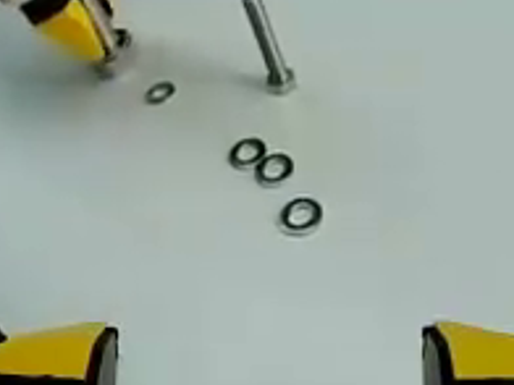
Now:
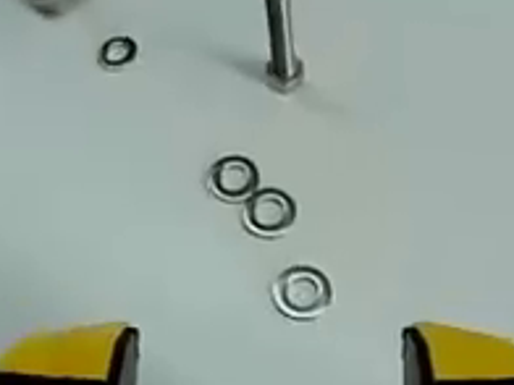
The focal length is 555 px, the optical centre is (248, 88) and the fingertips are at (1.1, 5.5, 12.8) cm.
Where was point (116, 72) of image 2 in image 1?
[157, 107]
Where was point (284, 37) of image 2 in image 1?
[271, 48]
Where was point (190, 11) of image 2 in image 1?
[214, 53]
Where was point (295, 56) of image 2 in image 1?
[284, 64]
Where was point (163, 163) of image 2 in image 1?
[193, 168]
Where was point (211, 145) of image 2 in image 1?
[228, 138]
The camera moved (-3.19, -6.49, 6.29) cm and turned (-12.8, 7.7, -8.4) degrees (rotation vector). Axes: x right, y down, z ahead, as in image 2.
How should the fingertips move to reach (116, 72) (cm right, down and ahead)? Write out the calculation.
Match in image 1: (157, 107)
Lens distortion: small
Corrected for the turn = (157, 107) rotated by (12.8, -7.7, 8.4) degrees = (83, -40)
Shift in y = -40 − 72 = -112 px
Pixels from centre = -40 − 88 = -128 px
Depth = (focal length × move down − pixels from centre × move ahead) ÷ shift = (555 × (-6.49) − (-128) × 6.29) ÷ (-112) = (-3601.95 − (-805.12)) ÷ (-112) = -2796.83 ÷ (-112) = 25.0 cm
Right of the camera ≈ -6.1 cm
Down from the camera ≈ -0.8 cm
Offset = (right, down, depth) − fingertips = (-6.1, -0.8, 25.0) − (1.1, 5.5, 12.8) = (-7.2, -6.3, 12.2) cm
Between the fingers? no
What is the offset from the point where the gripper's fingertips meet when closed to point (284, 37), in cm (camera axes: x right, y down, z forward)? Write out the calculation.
Match in image 1: (271, 48)
Lens distortion: small
Corrected for the turn = (271, 48) rotated by (12.8, -7.7, 8.4) degrees = (211, -82)
Shift in y = -82 − 37 = -119 px
Pixels from centre = -82 − 88 = -170 px
Depth = (focal length × move down − pixels from centre × move ahead) ÷ shift = (555 × (-6.49) − (-170) × 6.29) ÷ (-119) = (-3601.95 − (-1069.3)) ÷ (-119) = -2532.65 ÷ (-119) = 21.3 cm
Right of the camera = (x − centre x) × depth ÷ focal length = (284 − 248) × 21.3 ÷ 555 = 1.4 cm
Down from the camera = (y − centre y) × depth ÷ focal length = (37 − 88) × 21.3 ÷ 555 = -2.0 cm
Offset = (right, down, depth) − fingertips = (1.4, -2.0, 21.3) − (1.1, 5.5, 12.8) = (0.3, -7.5, 8.5) cm
Between the fingers? no
